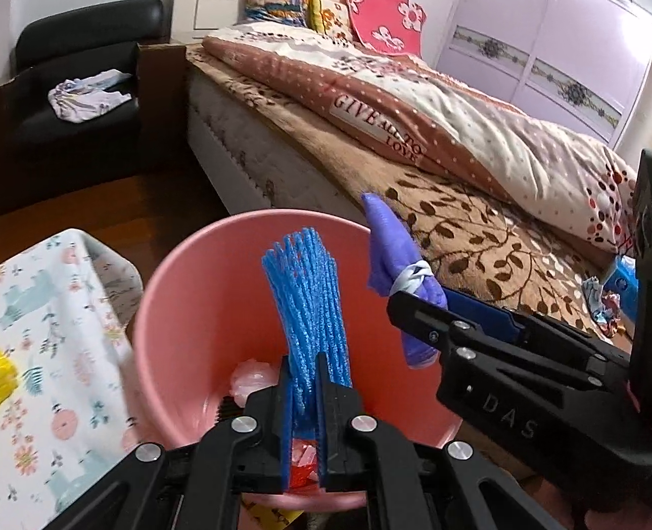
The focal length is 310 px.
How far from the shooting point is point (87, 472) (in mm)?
108

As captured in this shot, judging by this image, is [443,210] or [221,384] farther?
[443,210]

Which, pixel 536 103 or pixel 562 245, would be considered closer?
pixel 562 245

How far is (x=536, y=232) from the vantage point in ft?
1.356

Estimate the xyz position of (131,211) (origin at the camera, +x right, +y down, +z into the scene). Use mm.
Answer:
(-677, -199, 930)

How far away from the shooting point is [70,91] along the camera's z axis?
0.743 meters

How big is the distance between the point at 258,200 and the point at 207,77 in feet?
1.591

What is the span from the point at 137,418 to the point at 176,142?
1212 millimetres

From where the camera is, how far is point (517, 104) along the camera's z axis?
193.5cm

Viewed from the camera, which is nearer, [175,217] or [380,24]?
[175,217]

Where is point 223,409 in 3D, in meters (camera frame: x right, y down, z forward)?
(-0.119, 0.170, 0.323)

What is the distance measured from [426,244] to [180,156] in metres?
1.141

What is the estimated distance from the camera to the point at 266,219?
0.816 ft

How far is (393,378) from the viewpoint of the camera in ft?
0.901

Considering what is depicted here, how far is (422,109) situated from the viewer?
1.391ft

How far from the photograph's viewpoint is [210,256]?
8.85 inches

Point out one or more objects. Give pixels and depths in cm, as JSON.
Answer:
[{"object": "table", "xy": [49, 304], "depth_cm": 16.8}]

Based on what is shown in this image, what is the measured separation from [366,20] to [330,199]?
1.858 meters
